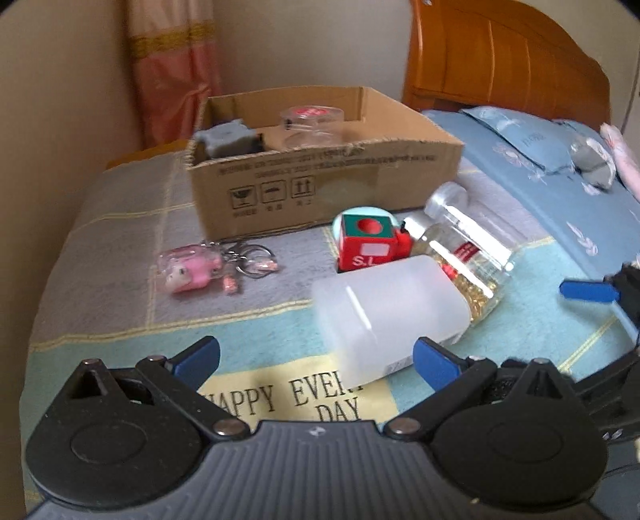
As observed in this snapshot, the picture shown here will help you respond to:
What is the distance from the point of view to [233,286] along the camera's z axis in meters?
0.215

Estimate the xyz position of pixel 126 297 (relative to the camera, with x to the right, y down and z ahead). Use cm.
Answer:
(-15.5, 2.4, 20.6)

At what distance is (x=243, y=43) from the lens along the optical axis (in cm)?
79.6

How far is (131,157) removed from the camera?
38.2 cm

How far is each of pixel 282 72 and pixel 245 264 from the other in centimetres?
99.0

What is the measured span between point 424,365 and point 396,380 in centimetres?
6.1

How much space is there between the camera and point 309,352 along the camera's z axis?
18.7cm

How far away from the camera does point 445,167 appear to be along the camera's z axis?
26.1 centimetres

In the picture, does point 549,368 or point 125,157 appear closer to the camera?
point 549,368

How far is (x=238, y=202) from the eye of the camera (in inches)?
8.91

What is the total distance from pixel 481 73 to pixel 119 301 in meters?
1.324

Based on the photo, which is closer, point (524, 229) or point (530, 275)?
point (530, 275)

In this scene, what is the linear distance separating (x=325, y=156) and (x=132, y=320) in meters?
0.196

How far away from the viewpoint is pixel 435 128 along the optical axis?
283 millimetres

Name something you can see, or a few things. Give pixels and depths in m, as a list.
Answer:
- cloth [120,320]: 0.192 m
- cube [366,243]: 0.193 m
- bottle [384,311]: 0.158 m
- cardboard box [327,188]: 0.243 m
- keychain [192,269]: 0.203 m

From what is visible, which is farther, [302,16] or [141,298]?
[302,16]

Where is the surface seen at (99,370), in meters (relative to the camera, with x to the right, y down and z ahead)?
(-0.072, 0.034, 0.075)

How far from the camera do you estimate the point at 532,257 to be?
0.846 ft
